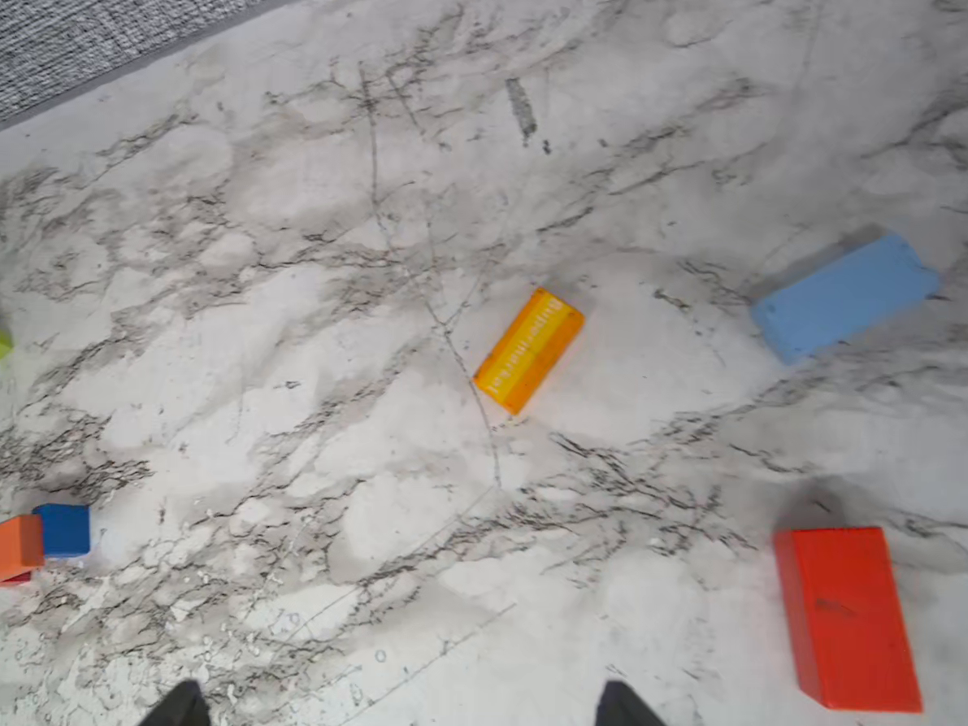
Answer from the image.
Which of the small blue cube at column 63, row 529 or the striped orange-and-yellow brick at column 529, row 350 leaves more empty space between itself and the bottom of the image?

The striped orange-and-yellow brick

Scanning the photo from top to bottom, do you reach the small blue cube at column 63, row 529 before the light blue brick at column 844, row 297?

No

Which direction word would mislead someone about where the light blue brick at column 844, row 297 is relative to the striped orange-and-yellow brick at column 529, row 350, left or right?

Left

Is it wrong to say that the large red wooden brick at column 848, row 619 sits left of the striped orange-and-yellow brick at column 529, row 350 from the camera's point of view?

Yes

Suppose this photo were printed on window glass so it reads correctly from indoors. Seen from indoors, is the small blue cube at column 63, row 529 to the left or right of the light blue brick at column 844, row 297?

Left

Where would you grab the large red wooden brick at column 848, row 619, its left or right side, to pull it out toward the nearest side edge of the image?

Right

